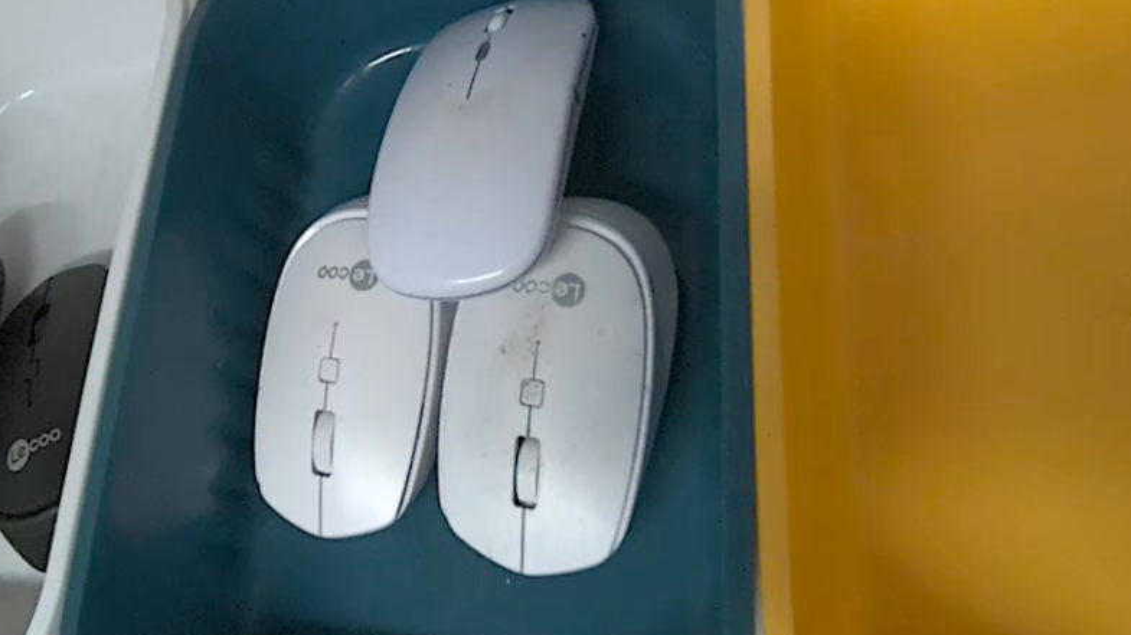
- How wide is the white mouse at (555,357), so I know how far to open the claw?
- I'd put it at 2.3 inches.
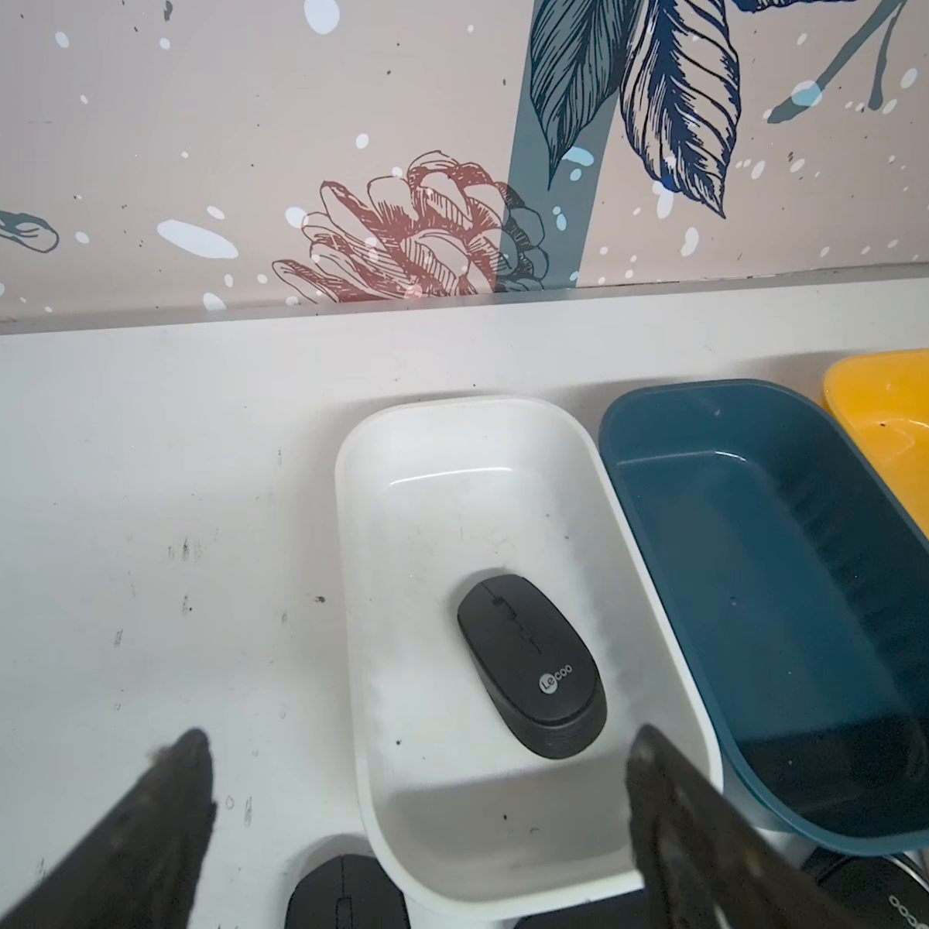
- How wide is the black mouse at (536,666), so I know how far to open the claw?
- I'd put it at 2.3 inches.
